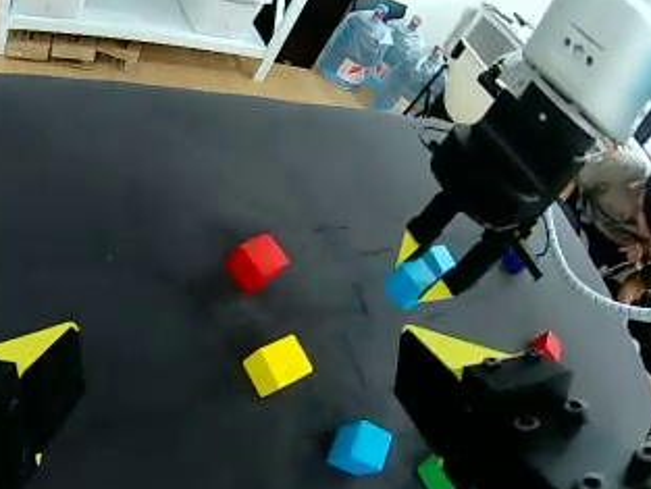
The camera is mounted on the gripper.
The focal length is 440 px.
How far does the camera sit from the spot at x=398, y=23, in inches?

Roughly 85.9 in.

How far is the spot at x=246, y=246 from me, looking through this camera, in inches?

About 12.7 in.

Need to know the nearer one: the spot at x=433, y=65 or the spot at x=412, y=252.

The spot at x=412, y=252 is nearer.

